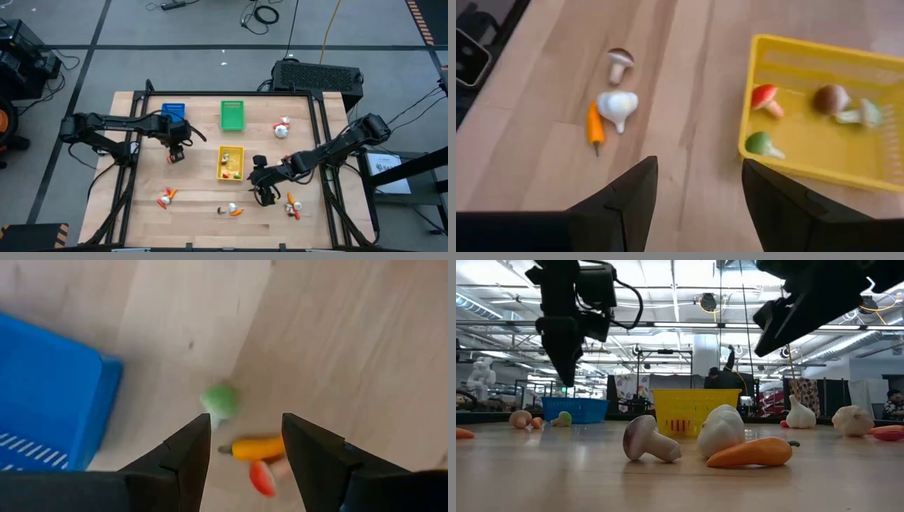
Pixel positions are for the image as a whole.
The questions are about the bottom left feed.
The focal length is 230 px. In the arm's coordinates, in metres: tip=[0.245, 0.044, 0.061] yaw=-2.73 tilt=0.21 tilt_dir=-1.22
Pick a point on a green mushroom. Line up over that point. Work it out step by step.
Green mushroom: at (218, 400)
Going straight down, the gripper lands at: (238, 402)
Offset right in the picture ≈ -0.015 m
Offset up in the picture ≈ 0.004 m
Picture right, in the arm's axes = (cos(yaw), sin(yaw)) = (cos(-2.73), sin(-2.73)) = (-0.916, -0.400)
Picture up, in the arm's axes = (-sin(yaw), cos(yaw)) = (0.400, -0.916)
Move = offset right × picture right + offset up × picture up = -0.015 × (-0.916, -0.400) + 0.004 × (0.400, -0.916) = (0.015, 0.002) m
Goal = tip + move = (0.245, 0.044) + (0.015, 0.002) = (0.260, 0.046) m
Distance to move = √(0.015² + 0.002²) = 0.015 m
Lined up already (within 0.02 m)? 0.015 < 0.02, so yes
